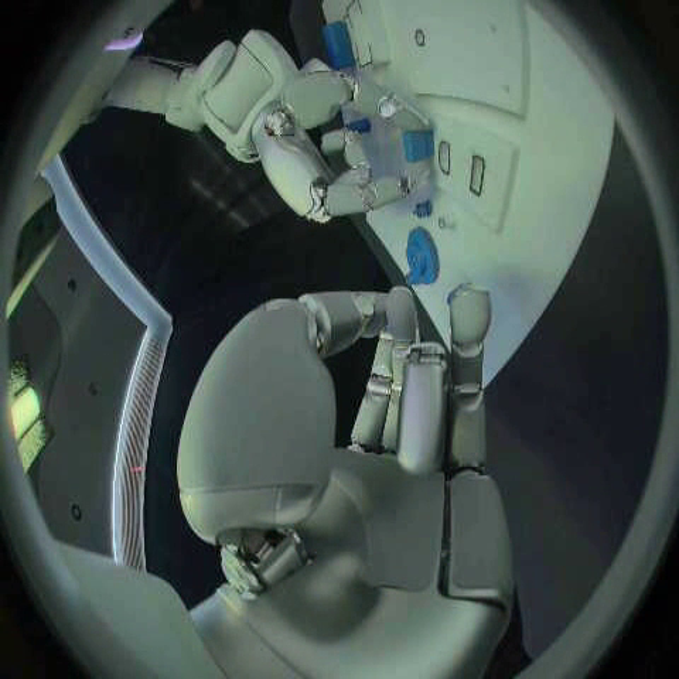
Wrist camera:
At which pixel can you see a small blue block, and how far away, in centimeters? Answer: 415,146, 12.0 centimetres
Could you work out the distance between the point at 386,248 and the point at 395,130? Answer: 21.6 centimetres
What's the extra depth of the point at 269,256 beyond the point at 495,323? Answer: 105.3 centimetres
